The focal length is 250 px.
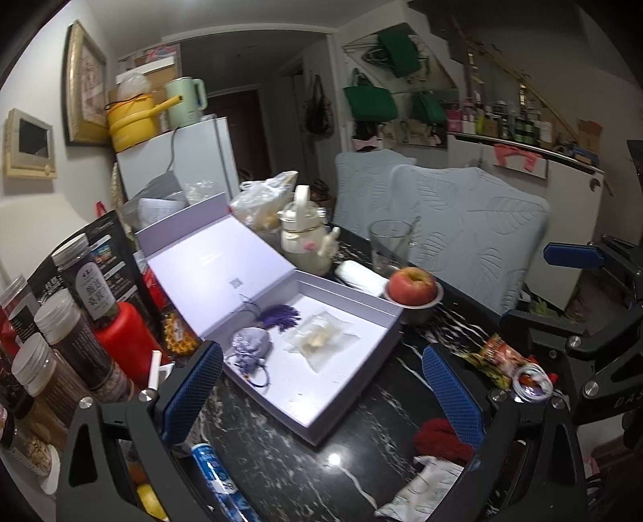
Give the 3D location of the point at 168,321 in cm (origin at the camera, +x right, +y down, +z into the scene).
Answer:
(-27.8, 9.1, 38.3)

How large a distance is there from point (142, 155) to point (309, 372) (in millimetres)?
1023

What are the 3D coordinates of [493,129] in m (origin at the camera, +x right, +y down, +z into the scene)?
(1.127, -0.928, 1.105)

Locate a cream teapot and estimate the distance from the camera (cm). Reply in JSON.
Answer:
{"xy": [307, 237], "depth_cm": 47.1}

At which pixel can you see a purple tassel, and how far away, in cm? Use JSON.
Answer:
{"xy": [281, 318], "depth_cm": 42.6}

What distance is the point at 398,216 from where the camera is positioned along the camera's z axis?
651 mm

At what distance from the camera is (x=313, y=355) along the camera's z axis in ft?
1.17

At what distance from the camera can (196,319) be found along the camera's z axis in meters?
0.35

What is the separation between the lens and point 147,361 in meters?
0.27

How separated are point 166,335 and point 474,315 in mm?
556

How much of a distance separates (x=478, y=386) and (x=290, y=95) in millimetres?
3503

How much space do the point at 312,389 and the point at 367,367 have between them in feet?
0.27

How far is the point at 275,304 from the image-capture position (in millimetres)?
449

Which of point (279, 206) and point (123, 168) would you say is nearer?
point (279, 206)

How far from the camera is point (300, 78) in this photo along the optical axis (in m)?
2.34

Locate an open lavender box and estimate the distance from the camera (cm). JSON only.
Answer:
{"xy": [354, 385], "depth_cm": 27.3}

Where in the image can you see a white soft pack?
(422, 490)

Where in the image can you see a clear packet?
(321, 339)

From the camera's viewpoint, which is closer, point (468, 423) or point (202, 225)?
point (468, 423)

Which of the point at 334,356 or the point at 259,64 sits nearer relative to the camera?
the point at 334,356

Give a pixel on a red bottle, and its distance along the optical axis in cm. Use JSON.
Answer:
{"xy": [124, 341], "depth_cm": 23.4}

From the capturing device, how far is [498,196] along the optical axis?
0.45 meters

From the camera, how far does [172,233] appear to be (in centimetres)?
43.5
